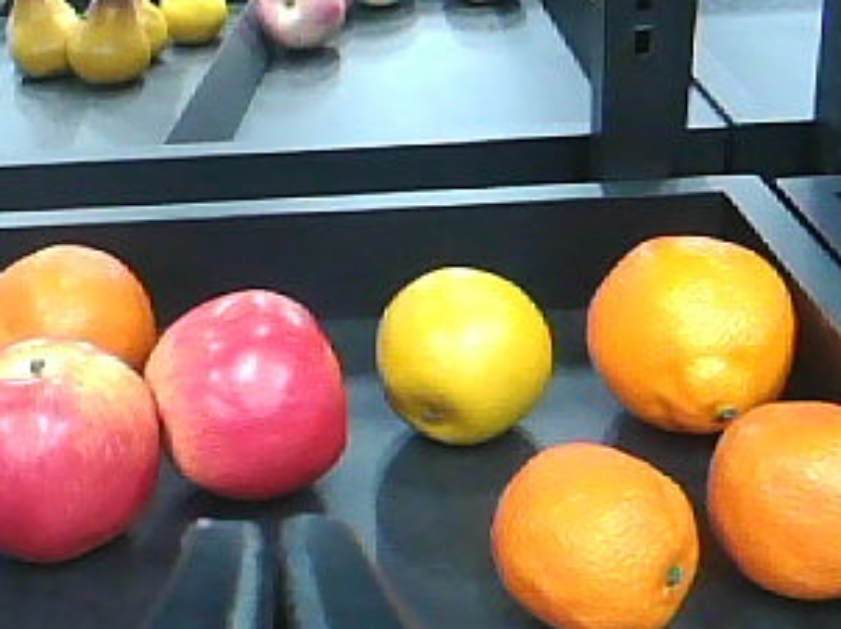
### I need the width of the lemon located at (466, 352).
about 8.4 cm

### What's the spatial distance between the lemon located at (466, 352) and the outermost apple located at (51, 421)?
about 19.5 cm

### Give me the depth of the lemon located at (466, 352).
about 63.8 cm

### Tell me the distance between the camera and the outermost apple located at (51, 421).
about 57.3 cm

